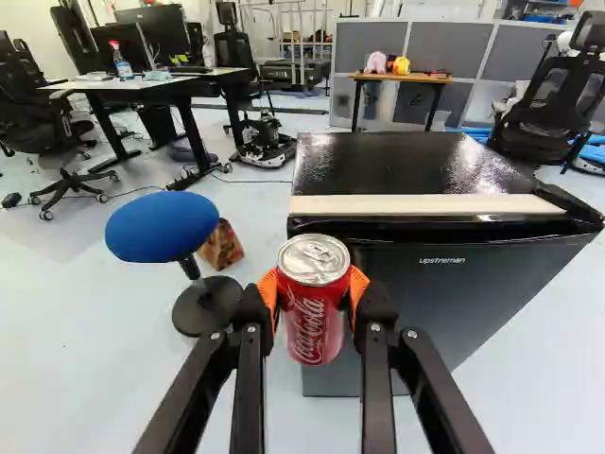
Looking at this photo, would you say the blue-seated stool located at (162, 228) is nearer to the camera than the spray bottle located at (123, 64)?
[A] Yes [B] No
A
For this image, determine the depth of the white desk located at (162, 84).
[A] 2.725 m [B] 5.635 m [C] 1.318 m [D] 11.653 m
C
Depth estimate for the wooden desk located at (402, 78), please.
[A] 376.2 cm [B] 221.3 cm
B
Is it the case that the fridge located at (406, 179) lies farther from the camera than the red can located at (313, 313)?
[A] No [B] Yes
B
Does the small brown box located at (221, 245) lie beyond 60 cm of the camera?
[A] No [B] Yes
B
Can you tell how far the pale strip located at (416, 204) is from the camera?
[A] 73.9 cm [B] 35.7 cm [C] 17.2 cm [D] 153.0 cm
B
